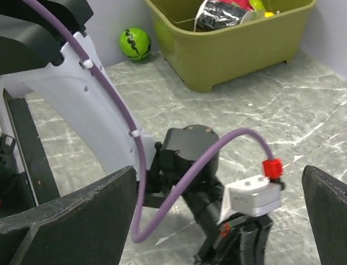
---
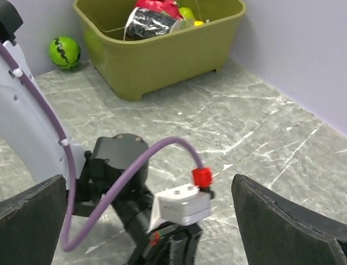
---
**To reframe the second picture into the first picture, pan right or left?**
left

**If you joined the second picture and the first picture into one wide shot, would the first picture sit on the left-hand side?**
yes

